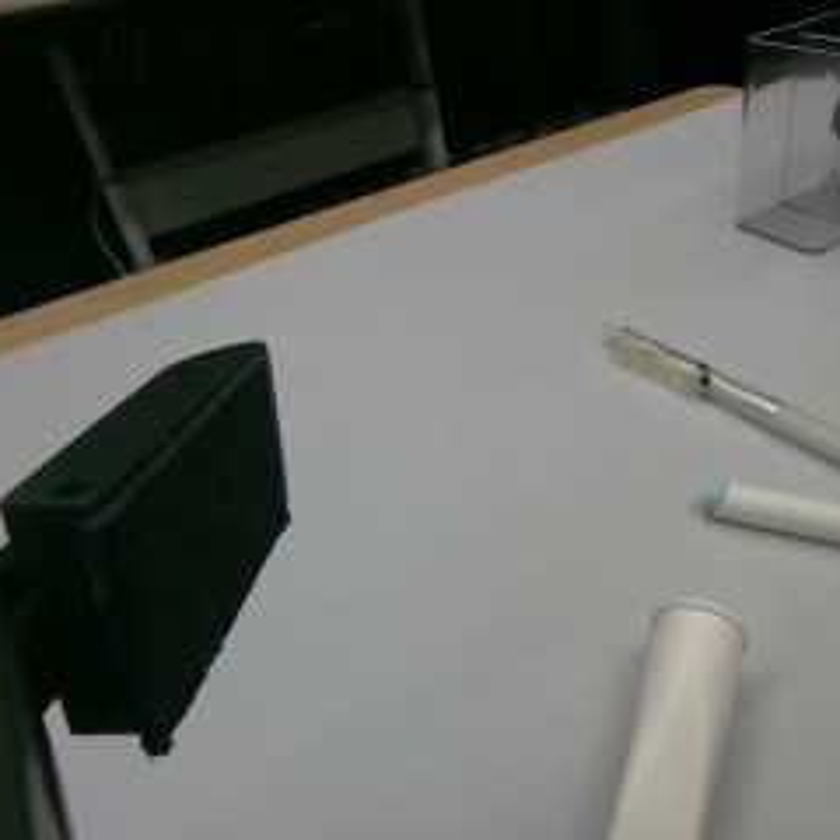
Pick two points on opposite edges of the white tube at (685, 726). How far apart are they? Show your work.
Physical size ≈ 2.1 cm
Edge pixels: (639, 717), (725, 734)
Apparent size = √((725 − 639)² + (734 − 717)²) = 88 px
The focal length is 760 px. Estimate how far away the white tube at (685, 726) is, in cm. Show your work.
Distance = focal length × physical size ÷ apparent size = 760 × 2.1 ÷ 88 = 18.1 cm
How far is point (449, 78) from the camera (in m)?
2.365
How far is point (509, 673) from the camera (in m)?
0.221
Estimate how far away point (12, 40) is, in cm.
94.2
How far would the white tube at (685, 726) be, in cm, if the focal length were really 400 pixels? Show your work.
Distance = focal length × physical size ÷ apparent size = 400 × 2.1 ÷ 88 = 9.5 cm
